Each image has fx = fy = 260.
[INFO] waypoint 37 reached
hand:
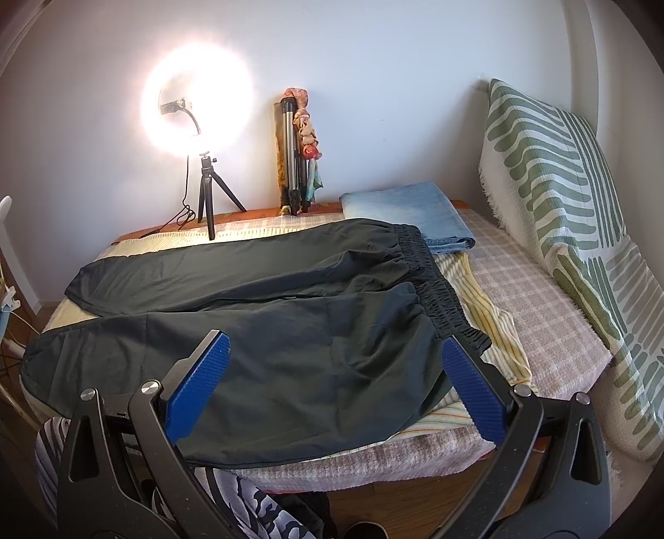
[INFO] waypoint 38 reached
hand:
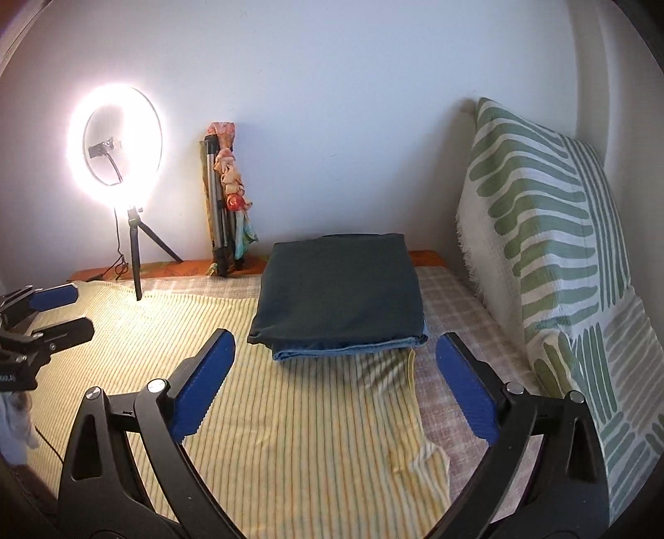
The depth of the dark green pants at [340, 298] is 37.6 centimetres.
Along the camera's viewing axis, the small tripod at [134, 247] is 43.3 centimetres out.
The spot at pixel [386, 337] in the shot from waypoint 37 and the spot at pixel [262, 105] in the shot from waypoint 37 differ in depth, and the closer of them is the spot at pixel [386, 337] in the shot from waypoint 37.
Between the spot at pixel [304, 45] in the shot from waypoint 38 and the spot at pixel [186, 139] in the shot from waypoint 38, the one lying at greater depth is the spot at pixel [186, 139] in the shot from waypoint 38.
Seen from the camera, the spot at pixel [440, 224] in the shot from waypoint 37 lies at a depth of 51.6 centimetres.
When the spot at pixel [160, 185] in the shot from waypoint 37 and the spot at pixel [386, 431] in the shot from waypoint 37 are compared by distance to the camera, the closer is the spot at pixel [386, 431] in the shot from waypoint 37.
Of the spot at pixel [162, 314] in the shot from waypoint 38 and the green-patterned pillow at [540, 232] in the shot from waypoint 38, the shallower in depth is the green-patterned pillow at [540, 232] in the shot from waypoint 38.
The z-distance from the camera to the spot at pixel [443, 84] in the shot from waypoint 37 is 54.3 centimetres.
